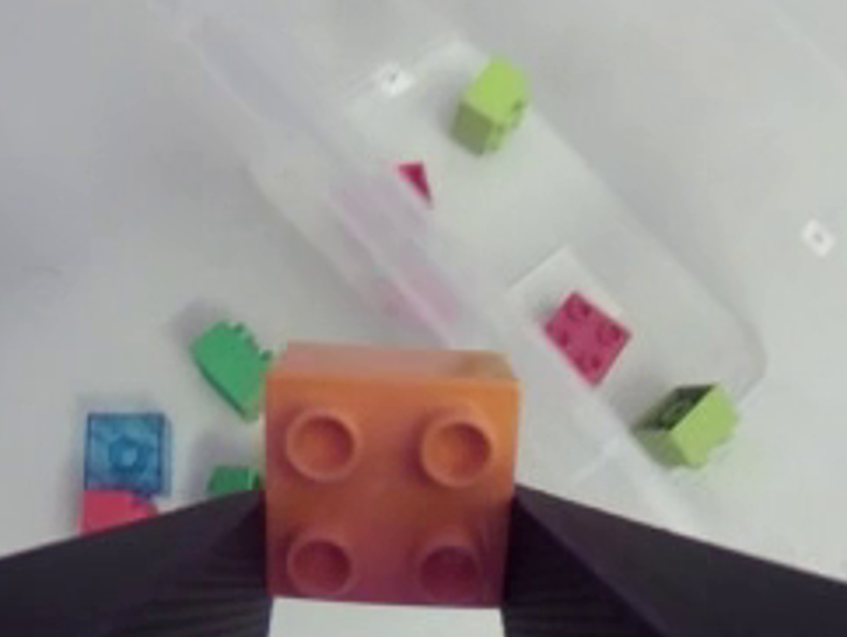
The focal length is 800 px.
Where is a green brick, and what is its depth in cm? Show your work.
Location: (491, 103)
Edges: (466, 145), (516, 70)
Apparent span = sqrt((516 - 466)**2 + (145 - 70)**2) = 90 px
Actual span ~ 4.2 cm
Distance = focal length * actual span / apparent span = 800 * 4.2 / 90 = 37.3 cm
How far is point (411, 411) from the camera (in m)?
0.093
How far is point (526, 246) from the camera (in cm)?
35.6
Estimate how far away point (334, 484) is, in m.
0.094
